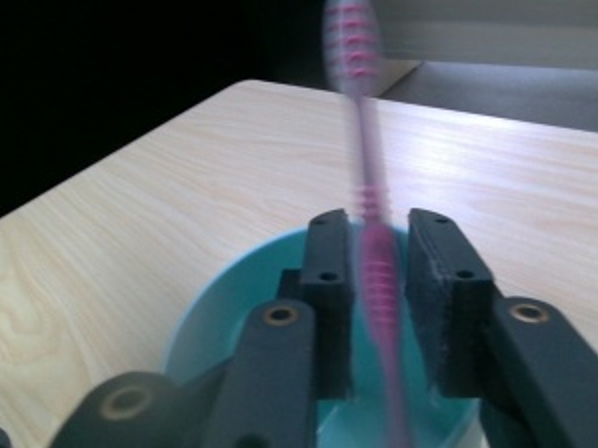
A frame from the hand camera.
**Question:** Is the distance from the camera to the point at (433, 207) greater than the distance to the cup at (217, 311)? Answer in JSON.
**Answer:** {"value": true}

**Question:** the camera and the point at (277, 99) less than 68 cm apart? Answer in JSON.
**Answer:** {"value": true}

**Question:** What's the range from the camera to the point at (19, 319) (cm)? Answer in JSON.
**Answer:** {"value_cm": 32.5}

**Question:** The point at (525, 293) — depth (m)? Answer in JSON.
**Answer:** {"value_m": 0.217}

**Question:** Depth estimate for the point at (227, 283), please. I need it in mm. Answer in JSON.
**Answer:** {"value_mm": 142}

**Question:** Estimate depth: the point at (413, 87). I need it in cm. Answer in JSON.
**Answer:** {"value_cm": 198.3}

